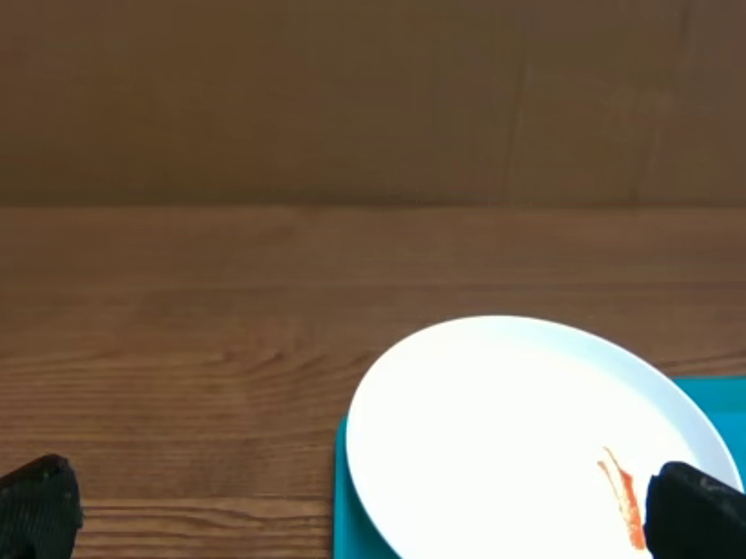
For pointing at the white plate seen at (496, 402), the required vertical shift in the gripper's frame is down.
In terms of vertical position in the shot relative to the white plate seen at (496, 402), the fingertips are further down.
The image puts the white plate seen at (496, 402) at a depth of 34 cm.
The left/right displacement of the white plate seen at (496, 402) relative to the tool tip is 8 cm to the right.
